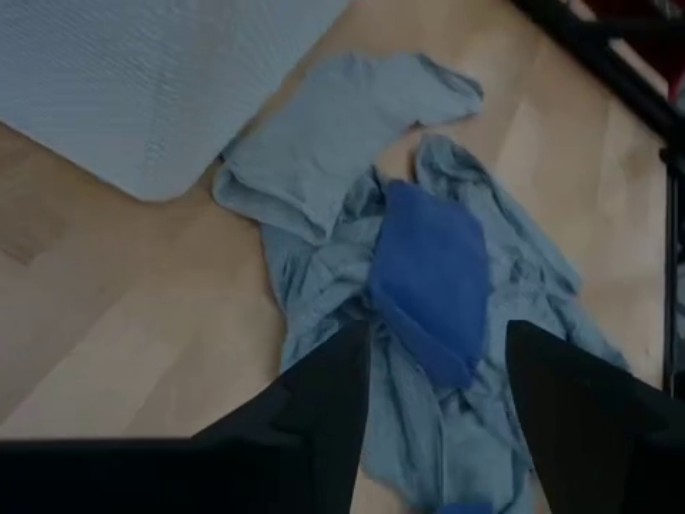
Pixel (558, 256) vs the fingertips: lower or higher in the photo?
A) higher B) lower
A
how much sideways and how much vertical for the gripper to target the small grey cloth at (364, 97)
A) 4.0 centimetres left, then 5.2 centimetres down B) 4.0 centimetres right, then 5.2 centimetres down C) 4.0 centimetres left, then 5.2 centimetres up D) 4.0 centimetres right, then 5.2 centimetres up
C
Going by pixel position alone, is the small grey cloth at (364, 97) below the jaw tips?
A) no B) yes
A
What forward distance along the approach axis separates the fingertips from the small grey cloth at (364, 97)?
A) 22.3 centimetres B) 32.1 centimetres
B
